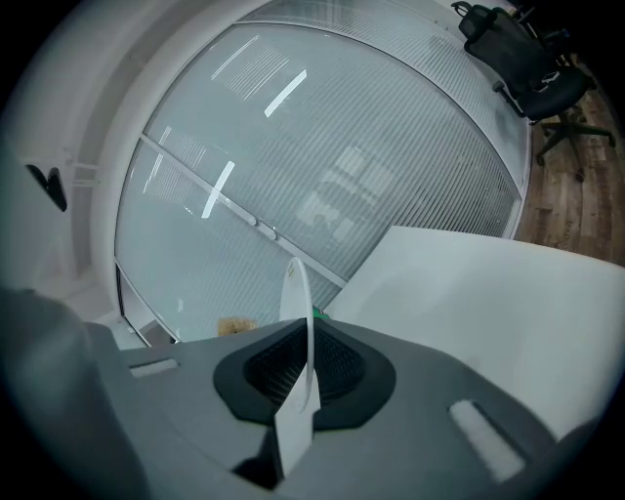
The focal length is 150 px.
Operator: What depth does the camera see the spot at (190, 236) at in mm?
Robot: 601mm.
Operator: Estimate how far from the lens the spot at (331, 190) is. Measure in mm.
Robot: 520mm.
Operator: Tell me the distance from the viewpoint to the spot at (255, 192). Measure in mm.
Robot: 540mm.
